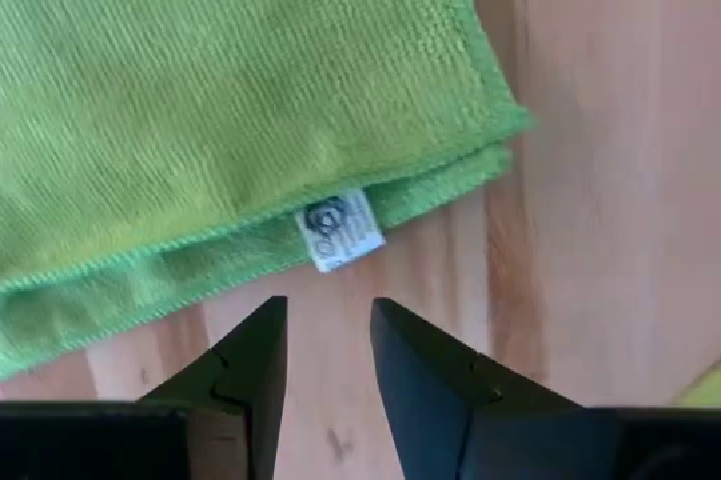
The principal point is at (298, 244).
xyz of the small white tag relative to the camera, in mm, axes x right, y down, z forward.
(11, -5, 122)
